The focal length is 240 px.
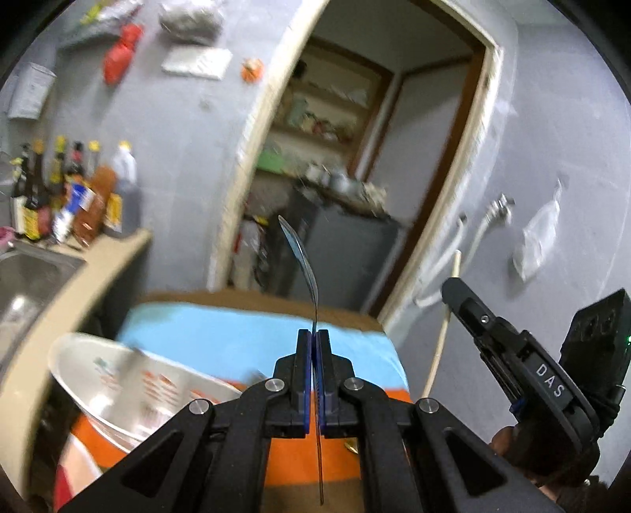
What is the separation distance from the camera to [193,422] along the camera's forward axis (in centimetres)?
5.7

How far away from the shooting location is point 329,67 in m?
1.444

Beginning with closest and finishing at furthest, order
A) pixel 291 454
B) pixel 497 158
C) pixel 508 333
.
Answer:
pixel 508 333
pixel 291 454
pixel 497 158

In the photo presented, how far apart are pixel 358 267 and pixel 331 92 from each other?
4.646 ft

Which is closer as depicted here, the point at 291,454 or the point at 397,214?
the point at 291,454

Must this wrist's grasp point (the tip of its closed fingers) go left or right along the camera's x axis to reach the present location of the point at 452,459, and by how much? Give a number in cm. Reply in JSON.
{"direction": "right", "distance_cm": 3.7}

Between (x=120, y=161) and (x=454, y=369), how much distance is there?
1.242 metres

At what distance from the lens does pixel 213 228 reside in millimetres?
650

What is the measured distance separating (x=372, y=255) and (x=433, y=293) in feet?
1.442

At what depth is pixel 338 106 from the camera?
165.2 cm

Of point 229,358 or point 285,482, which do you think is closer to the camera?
point 285,482

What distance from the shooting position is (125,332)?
0.966 ft

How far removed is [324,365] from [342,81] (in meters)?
2.185

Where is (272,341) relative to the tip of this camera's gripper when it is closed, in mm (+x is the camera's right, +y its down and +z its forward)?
(-67, 77, 268)

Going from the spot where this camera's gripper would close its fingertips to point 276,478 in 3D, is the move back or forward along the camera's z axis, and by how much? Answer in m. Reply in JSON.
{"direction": "forward", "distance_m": 0.077}

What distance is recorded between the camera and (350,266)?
4.159 feet

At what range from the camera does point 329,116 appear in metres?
1.680

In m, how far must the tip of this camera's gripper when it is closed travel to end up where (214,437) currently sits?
0.079

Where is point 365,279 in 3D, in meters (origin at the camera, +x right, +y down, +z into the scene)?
(0.300, 0.026, 1.352)

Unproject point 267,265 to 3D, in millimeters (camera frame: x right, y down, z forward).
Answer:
(-324, -70, 1763)

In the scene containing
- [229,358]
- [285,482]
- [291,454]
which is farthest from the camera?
[229,358]

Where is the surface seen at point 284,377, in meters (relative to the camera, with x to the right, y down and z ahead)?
(-0.010, 0.037, 0.083)

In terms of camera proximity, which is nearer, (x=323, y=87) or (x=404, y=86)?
(x=404, y=86)

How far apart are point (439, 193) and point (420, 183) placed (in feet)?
1.312

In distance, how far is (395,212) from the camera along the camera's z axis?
133.7 cm

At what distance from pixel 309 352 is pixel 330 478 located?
0.834ft

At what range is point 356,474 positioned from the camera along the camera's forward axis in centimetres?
23.6
